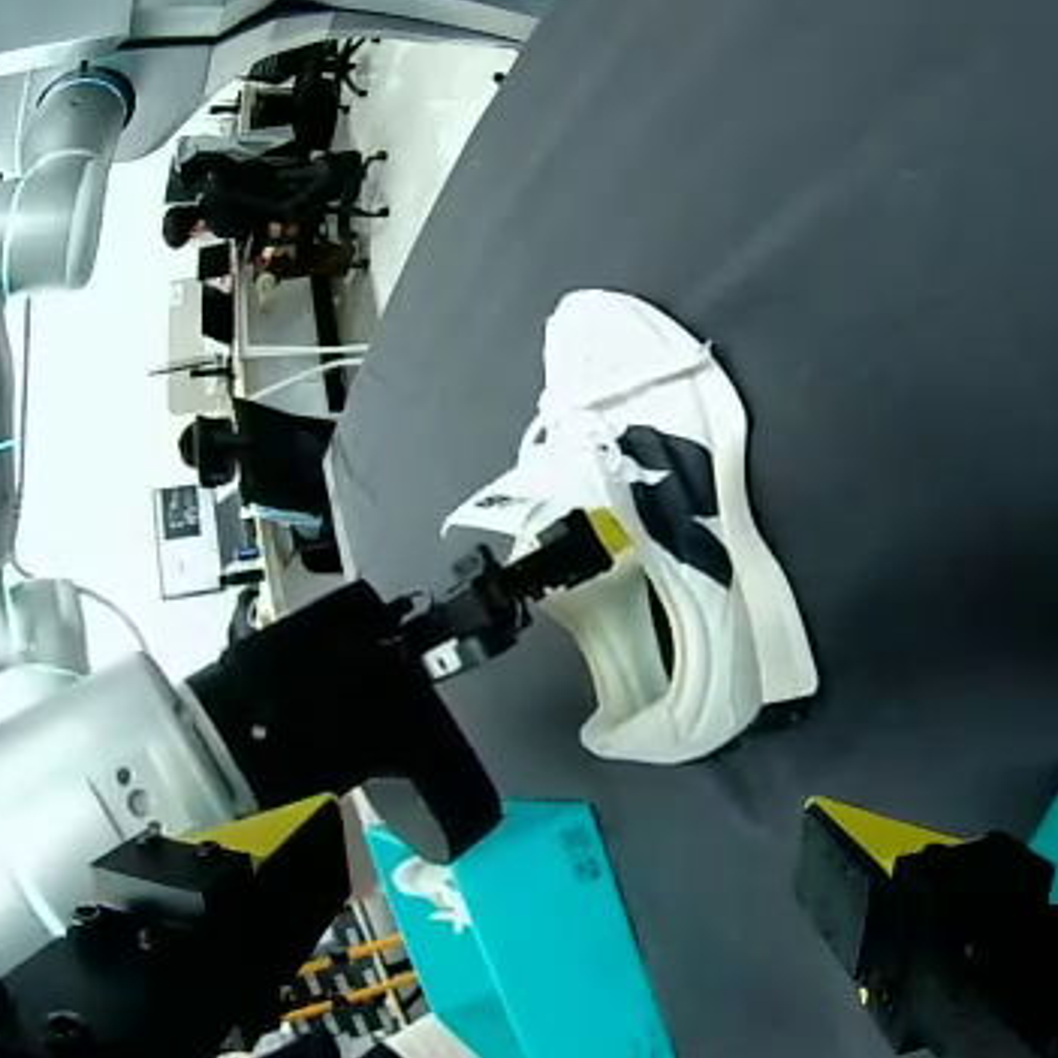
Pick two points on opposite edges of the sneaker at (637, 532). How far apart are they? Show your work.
Actual size ≈ 21.8 cm
Endpoints: (547, 387), (755, 719)
Size in pixels = √((755 − 547)² + (719 − 387)²) = 392 px
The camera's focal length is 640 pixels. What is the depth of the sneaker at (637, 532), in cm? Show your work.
Depth = focal length × actual size / size in pixels = 640 × 21.8 / 392 = 35.6 cm
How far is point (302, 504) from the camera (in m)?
2.235
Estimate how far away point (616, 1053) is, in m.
0.462
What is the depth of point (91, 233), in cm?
40.6
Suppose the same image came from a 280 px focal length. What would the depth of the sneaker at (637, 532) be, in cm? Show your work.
Depth = focal length × actual size / size in pixels = 280 × 21.8 / 392 = 15.6 cm
